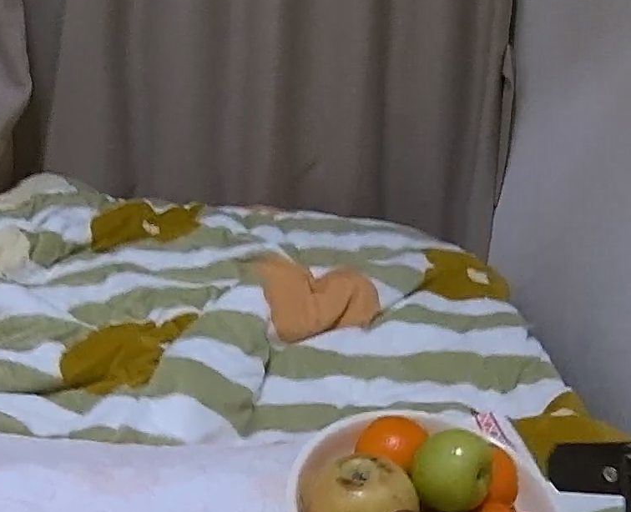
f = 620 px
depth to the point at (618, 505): 2 feet
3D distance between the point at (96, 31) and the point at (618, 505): 4 feet
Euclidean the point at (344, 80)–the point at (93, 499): 4 feet
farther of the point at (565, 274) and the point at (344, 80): The point at (344, 80)
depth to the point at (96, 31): 4 feet
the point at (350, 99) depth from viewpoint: 5 feet
